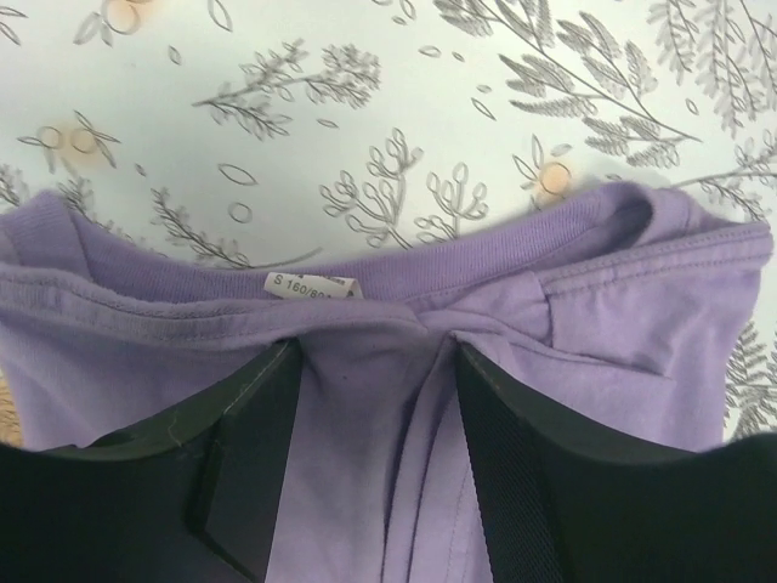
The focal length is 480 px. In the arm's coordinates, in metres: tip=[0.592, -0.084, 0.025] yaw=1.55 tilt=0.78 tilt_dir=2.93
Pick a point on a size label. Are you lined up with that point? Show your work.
Size label: at (313, 287)
Where the gripper would land, going straight down: (374, 353)
Offset right in the picture: about -0.018 m
Offset up in the picture: about 0.021 m
Picture right, in the arm's axes = (cos(yaw), sin(yaw)) = (cos(1.55), sin(1.55)) = (0.021, 1.000)
Picture up, in the arm's axes = (-sin(yaw), cos(yaw)) = (-1.000, 0.021)
Move = offset right * picture right + offset up * picture up = -0.018 * (0.021, 1.000) + 0.021 * (-1.000, 0.021) = (-0.021, -0.018) m
Target = tip + move = (0.592, -0.084) + (-0.021, -0.018) = (0.571, -0.102) m
Distance to move = sqrt((-0.021)^2 + (-0.018)^2) = 0.028 m
Lined up (within 0.02 m)? 0.028 >= 0.02, so no
